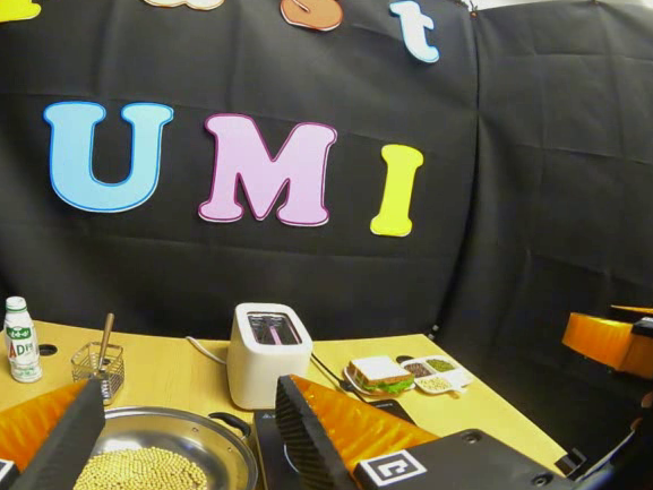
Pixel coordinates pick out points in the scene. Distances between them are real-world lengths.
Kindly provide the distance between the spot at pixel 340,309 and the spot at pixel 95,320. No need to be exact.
71 cm.
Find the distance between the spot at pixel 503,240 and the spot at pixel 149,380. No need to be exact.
118 cm.
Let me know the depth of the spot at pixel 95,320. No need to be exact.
83 cm.
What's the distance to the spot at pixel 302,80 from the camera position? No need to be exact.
91 cm.
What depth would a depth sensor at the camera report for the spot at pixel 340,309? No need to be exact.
111 cm.
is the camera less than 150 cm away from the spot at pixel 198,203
Yes.
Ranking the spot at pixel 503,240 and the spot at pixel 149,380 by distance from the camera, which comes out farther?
The spot at pixel 503,240.
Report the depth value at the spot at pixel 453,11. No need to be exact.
109 cm.
